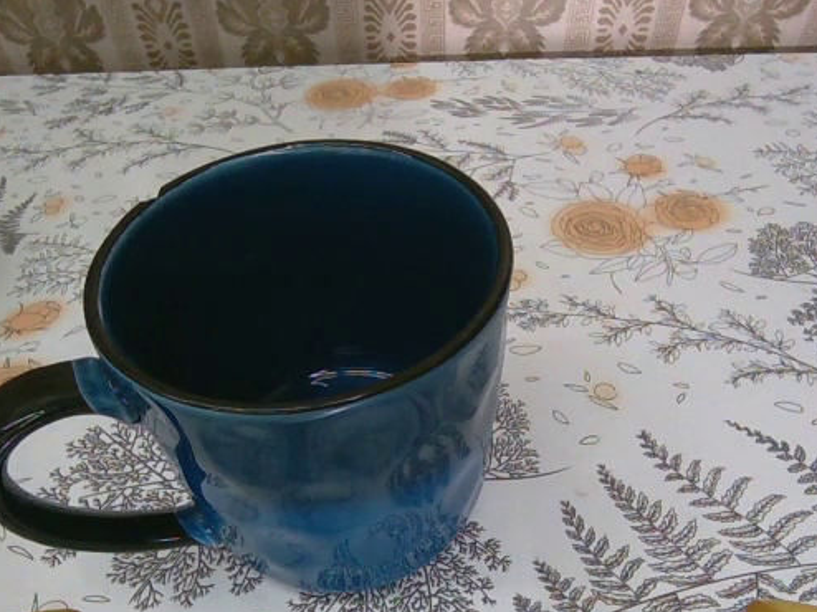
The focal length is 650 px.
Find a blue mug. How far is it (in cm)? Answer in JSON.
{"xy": [295, 315], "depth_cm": 18.7}
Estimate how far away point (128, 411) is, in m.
0.122
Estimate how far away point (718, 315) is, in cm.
23.8
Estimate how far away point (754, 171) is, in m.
0.300
